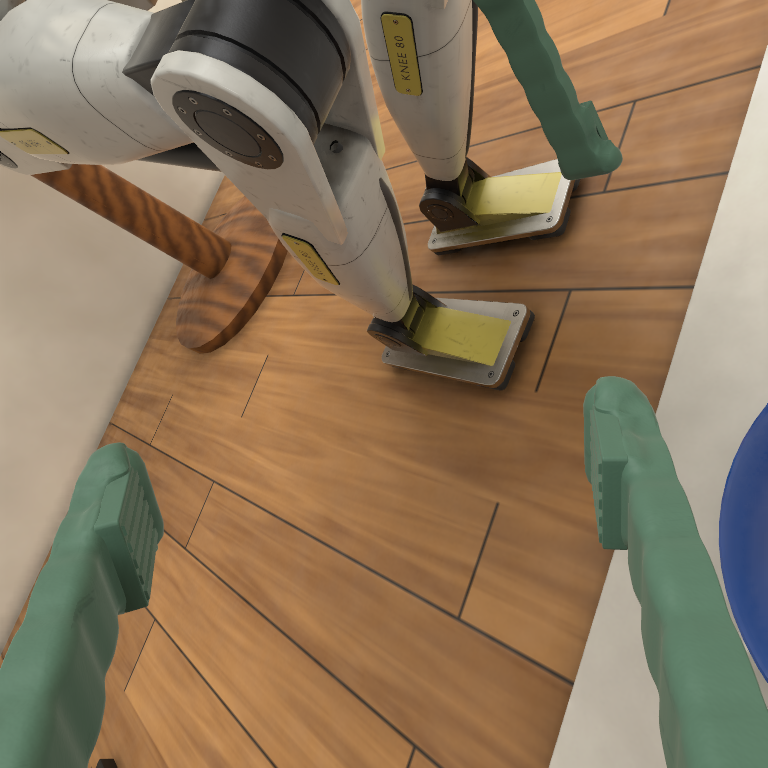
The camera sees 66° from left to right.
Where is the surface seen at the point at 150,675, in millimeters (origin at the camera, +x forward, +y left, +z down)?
(1007, 395, 494)

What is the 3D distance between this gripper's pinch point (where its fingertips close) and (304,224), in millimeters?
302

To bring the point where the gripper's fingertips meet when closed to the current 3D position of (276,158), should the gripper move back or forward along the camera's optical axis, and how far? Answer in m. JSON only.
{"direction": "forward", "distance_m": 0.170}

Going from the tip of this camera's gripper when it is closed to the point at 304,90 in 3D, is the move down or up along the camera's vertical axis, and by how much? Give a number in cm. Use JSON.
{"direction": "up", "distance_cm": 17.9}

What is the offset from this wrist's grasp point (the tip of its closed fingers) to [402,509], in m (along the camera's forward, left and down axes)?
(0.569, -0.028, 0.135)

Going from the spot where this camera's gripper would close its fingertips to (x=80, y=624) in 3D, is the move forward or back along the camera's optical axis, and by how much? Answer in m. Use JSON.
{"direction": "back", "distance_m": 0.062}

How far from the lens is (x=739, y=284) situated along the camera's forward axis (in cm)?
53.0

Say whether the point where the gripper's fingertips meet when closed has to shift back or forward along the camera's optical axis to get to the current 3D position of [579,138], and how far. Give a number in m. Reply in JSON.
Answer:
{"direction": "forward", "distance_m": 0.140}

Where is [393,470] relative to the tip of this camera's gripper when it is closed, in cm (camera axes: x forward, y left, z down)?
(60.8, -1.8, 9.2)

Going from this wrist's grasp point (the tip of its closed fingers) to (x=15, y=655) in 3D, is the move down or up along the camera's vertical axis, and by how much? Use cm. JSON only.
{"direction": "down", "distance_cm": 2.5}

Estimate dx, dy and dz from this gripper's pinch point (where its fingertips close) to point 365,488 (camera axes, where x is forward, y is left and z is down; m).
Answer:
(0.633, 0.020, 0.120)

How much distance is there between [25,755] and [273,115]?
0.965 feet

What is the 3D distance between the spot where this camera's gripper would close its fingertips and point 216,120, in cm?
24.4

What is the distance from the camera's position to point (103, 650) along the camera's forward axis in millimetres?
122

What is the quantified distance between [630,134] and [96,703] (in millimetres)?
790

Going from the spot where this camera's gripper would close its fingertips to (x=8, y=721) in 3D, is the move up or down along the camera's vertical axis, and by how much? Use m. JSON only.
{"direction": "down", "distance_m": 0.029}

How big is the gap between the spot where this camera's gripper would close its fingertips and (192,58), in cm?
24.0

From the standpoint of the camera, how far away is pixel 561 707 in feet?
1.702

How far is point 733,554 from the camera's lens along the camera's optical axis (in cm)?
38.7

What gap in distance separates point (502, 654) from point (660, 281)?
407 millimetres
